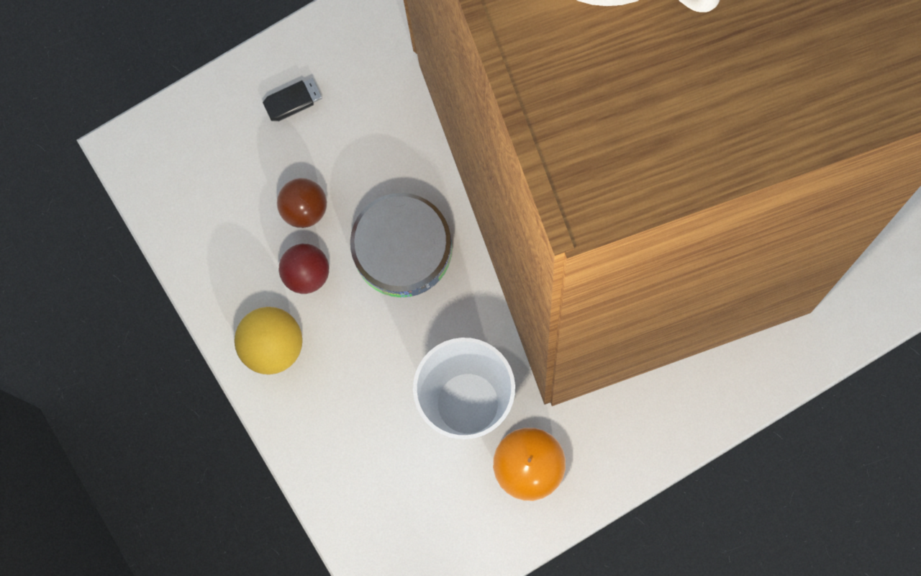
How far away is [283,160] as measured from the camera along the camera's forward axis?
5.283ft

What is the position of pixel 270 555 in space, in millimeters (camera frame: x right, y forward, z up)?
(-242, 2364, -340)

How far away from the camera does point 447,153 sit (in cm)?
160.6

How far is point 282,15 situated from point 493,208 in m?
1.252

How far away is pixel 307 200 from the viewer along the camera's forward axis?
156.0 centimetres

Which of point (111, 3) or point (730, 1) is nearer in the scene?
point (730, 1)

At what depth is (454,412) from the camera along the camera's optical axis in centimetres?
156.0

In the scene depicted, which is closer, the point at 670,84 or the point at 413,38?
the point at 670,84

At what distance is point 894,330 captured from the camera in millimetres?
1564

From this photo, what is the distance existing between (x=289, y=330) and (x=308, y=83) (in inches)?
8.99

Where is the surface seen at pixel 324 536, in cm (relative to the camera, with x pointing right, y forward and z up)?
(-11.4, 154.9, -20.7)

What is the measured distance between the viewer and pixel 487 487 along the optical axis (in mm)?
1551

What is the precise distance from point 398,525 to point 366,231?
0.247 meters

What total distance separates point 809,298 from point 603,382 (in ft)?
0.600

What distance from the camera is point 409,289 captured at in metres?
1.552

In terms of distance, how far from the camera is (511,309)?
1.535 m

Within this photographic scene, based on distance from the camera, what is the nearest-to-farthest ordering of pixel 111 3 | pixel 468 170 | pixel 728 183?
pixel 728 183, pixel 468 170, pixel 111 3

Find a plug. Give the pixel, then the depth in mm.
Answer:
(291, 100), 1610 mm
